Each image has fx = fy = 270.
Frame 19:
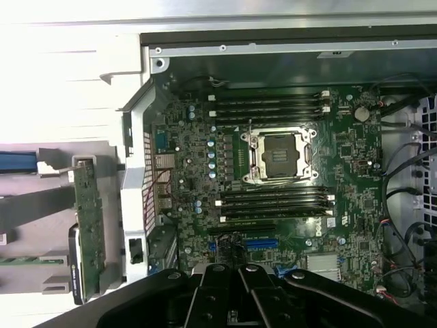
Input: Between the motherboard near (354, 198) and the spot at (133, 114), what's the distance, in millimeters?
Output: approx. 308 millimetres
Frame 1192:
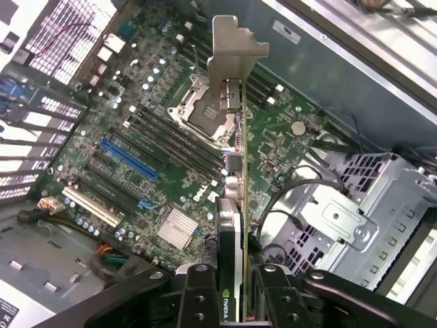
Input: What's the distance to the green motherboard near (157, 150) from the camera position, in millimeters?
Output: approx. 371 millimetres
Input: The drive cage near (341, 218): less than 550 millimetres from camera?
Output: yes
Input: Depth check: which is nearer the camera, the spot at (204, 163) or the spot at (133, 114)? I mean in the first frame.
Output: the spot at (133, 114)
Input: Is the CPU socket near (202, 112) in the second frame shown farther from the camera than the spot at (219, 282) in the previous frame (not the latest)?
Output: yes
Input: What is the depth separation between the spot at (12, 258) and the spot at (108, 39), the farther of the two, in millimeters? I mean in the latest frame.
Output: approx. 81 millimetres
